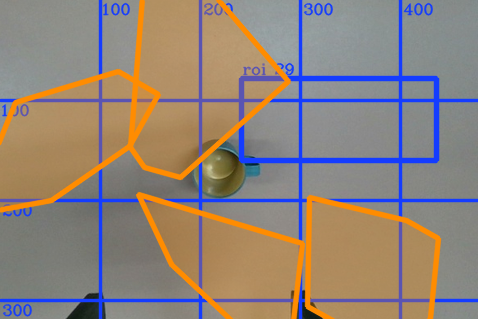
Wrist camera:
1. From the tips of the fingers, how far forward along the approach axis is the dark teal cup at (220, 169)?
417mm
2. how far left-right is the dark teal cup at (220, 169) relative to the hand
18mm right
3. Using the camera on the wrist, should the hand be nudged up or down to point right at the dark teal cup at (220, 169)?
up
